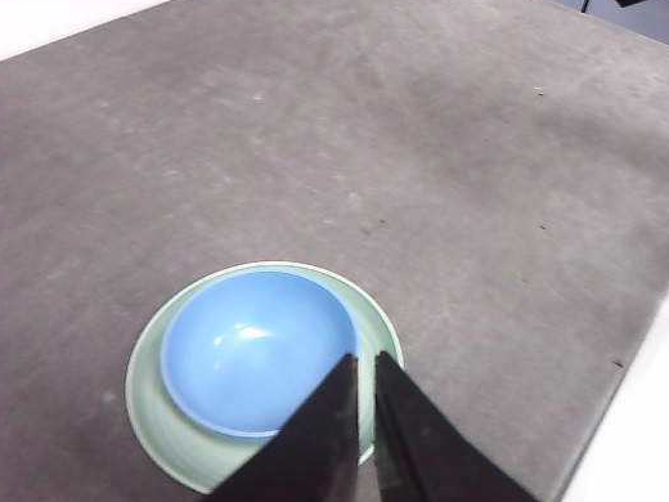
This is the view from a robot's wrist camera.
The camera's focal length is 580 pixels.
For the log: distance between the bowl seen at (256, 352) and point (641, 55)? Answer in mm. Tell me briefly. Answer: 752 millimeters or so.
Now find how far point (194, 193) is from point (513, 294). Answer in mm. Tell me briefly. Answer: Straight line: 330 millimeters.
Tell me which of the bowl seen at (256, 352) and point (194, 193) is more distant from the lens. Tell me briefly. Answer: My answer is point (194, 193).
When you look at this picture and think about how far things are from the camera, which would you say is nearer, point (490, 370) or point (557, 72)? Tell me briefly. Answer: That would be point (490, 370).
Calculate the distance from point (557, 72) to point (490, 370). Answer in mm. Tell me briefly. Answer: It's about 517 millimeters.
